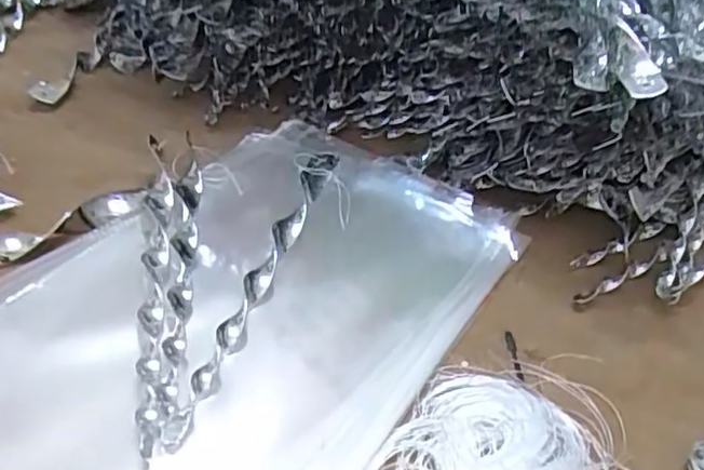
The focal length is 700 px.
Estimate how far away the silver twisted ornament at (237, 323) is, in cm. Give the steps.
Edges: (329, 154), (169, 451)
Physical span ≈ 22.3 cm
Span in the image = √((329 − 169)² + (451 − 154)²) = 337 px
Distance from the camera = focal length × physical span / span in the image = 700 × 22.3 / 337 = 46.3 cm
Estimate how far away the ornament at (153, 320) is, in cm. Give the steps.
Edges: (161, 146), (143, 459)
Physical span ≈ 20.0 cm
Span in the image = √((161 − 143)² + (459 − 146)²) = 314 px
Distance from the camera = focal length × physical span / span in the image = 700 × 20.0 / 314 = 44.6 cm
